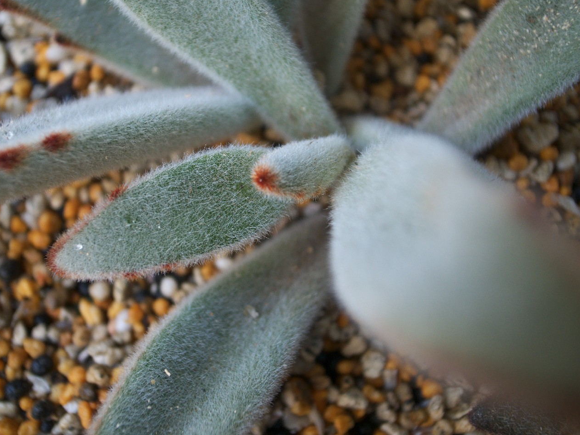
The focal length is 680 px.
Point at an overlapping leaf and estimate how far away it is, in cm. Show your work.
Pixel: (172, 217)
Edge pixels: (49, 263), (289, 199)
Apparent span = √((289 - 49)² + (263 - 199)²) = 248 px
True span ≈ 2.5 cm
Depth = focal length · true span / apparent span = 680 · 2.5 / 248 = 6.9 cm
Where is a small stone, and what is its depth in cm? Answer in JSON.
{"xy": [538, 136], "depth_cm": 8.8}
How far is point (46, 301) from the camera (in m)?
0.091
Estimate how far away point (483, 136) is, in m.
0.080
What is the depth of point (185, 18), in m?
0.073
